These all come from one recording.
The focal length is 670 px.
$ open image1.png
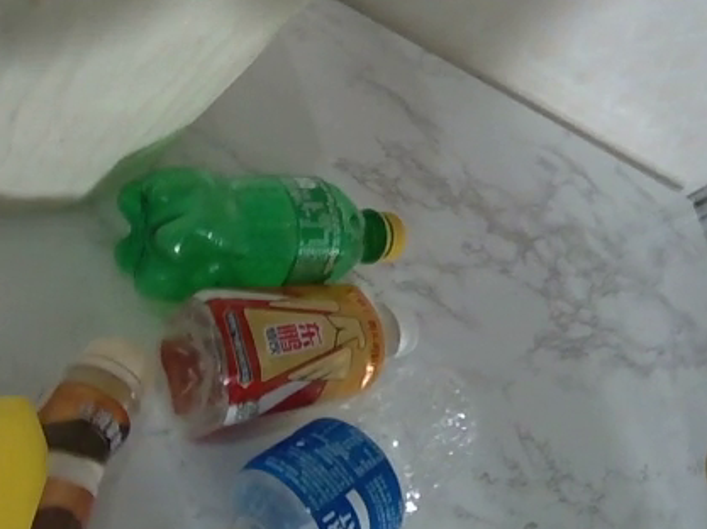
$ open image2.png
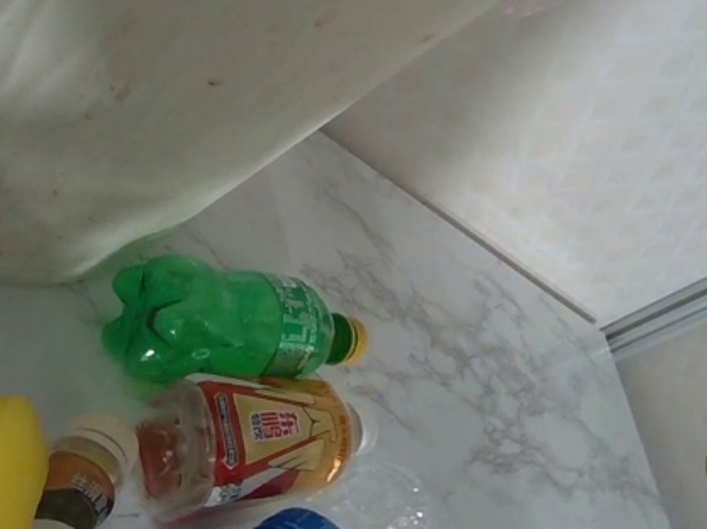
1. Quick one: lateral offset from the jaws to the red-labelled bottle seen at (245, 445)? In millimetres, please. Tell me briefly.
About 57mm left.
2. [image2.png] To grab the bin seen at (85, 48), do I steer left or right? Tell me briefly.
Left.
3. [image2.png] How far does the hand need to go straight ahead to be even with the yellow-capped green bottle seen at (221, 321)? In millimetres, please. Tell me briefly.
Around 183mm forward.
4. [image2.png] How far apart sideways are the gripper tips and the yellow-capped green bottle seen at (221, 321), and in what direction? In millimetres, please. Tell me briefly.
Close to 74mm left.
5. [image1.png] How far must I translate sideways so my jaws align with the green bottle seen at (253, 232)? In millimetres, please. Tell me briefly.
57mm left or so.
